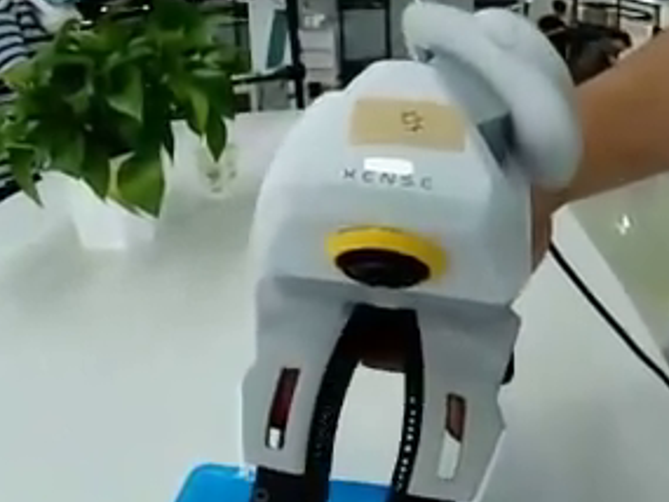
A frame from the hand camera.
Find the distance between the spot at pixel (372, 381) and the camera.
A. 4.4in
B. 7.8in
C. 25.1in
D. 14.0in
D
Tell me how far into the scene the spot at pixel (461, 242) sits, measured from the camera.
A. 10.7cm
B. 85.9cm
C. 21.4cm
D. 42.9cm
A
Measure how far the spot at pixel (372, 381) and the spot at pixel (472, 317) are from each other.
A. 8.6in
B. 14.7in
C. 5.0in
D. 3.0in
A
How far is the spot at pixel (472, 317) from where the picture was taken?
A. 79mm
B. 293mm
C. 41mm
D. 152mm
D
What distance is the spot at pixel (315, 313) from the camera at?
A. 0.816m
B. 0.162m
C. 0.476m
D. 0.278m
B
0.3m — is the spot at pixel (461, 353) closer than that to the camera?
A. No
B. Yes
B
